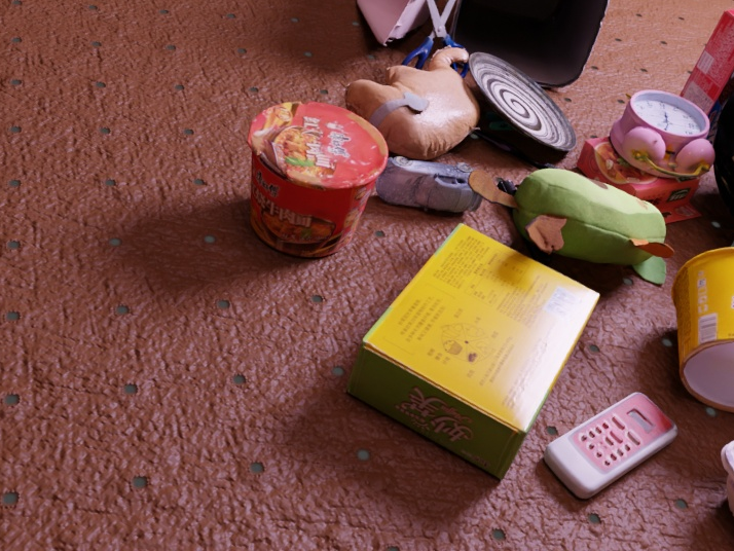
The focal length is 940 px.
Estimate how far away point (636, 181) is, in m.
1.146
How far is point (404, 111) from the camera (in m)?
1.111
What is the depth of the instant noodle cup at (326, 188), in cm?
94.7
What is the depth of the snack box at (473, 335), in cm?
85.9
